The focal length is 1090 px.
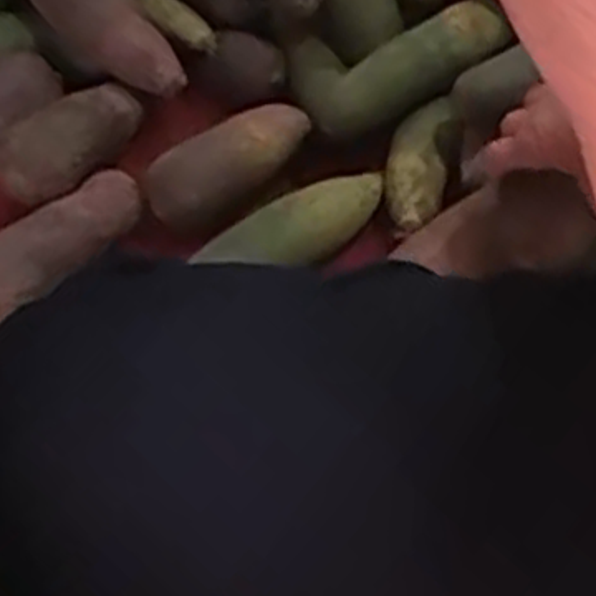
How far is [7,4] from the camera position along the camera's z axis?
107.9cm

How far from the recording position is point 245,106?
0.963 m

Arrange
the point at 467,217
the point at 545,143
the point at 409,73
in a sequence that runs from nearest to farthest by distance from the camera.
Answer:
the point at 545,143, the point at 467,217, the point at 409,73

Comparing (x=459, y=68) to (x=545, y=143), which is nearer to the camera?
(x=545, y=143)

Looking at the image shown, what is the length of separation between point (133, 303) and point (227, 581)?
0.092m

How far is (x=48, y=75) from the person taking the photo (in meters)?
0.989

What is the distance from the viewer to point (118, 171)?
89.5 cm

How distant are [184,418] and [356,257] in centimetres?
55.4

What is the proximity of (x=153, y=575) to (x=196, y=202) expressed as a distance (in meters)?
0.585

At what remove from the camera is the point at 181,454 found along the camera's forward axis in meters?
0.336

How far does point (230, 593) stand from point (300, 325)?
0.088m

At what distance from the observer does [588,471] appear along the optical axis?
14.21 inches

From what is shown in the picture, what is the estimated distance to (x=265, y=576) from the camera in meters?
0.345

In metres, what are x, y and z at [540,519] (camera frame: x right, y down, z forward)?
(0.082, 0.074, 0.359)

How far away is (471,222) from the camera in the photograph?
0.824 meters

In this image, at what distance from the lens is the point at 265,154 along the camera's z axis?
915mm

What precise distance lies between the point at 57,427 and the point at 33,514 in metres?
0.027

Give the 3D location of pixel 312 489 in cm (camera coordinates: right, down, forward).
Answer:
(0.4, 6.2, 34.9)

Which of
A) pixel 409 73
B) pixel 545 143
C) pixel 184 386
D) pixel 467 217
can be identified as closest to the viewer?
pixel 184 386

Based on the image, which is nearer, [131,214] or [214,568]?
[214,568]

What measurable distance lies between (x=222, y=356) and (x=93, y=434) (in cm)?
4.6

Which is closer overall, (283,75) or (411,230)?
(411,230)

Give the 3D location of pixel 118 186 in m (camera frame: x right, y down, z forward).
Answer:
(-0.143, -0.089, 0.889)
